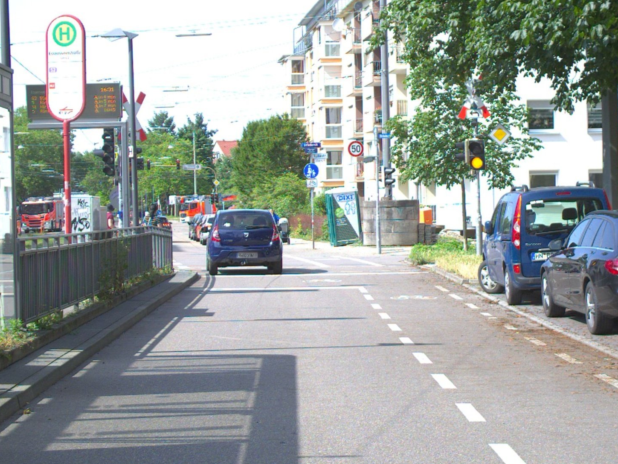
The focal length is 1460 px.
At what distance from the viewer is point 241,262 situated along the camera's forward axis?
1299 inches

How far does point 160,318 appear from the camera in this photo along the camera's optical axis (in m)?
20.3

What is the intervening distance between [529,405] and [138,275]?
12904 mm

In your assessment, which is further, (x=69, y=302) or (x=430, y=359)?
(x=69, y=302)

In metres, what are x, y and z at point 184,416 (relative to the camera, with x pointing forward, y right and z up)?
(10.94, -0.93, -1.37)

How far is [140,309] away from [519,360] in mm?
7246

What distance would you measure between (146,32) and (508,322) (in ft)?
34.3

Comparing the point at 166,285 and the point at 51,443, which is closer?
the point at 51,443

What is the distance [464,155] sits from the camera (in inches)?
1568

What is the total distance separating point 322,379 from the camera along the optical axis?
13.2 metres

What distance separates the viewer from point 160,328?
18739 mm

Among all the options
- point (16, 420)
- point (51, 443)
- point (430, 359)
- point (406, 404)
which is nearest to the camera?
point (51, 443)

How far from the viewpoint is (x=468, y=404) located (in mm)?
11357

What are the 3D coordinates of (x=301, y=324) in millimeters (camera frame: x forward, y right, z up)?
(19474, -100, -1219)

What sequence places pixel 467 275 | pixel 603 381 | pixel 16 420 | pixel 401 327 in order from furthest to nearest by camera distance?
1. pixel 467 275
2. pixel 401 327
3. pixel 603 381
4. pixel 16 420

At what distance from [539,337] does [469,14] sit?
1089 centimetres

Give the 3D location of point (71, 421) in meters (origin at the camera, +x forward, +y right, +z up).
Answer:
(10.47, -1.70, -1.35)

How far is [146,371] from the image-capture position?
45.1 feet

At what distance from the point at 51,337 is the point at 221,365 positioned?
1755mm

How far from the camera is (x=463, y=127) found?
134 feet

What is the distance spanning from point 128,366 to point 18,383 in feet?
8.35

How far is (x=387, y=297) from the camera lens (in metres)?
24.9

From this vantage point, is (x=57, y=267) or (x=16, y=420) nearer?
(x=16, y=420)
